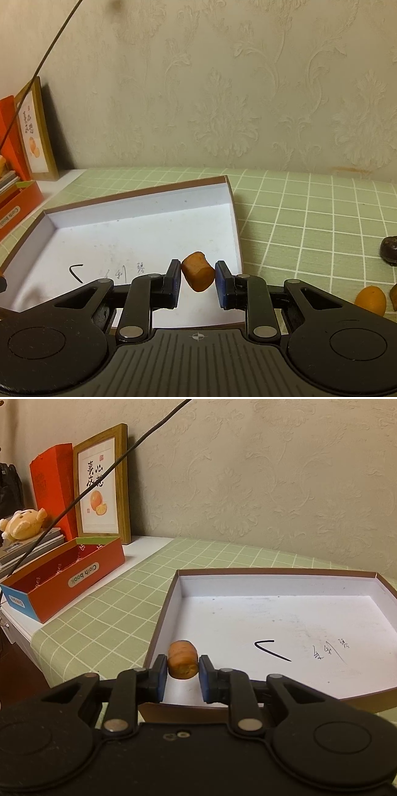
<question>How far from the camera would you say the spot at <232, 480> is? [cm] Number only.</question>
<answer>45.7</answer>
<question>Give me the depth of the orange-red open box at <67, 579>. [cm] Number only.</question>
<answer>34.5</answer>
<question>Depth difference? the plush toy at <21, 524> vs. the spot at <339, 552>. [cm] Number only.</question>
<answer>15.9</answer>
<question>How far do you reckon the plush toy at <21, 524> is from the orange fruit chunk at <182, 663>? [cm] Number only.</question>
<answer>79.3</answer>
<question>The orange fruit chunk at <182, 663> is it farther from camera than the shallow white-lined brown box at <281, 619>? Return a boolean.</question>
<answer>False</answer>
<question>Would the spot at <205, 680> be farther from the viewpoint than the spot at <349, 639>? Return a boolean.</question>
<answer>False</answer>
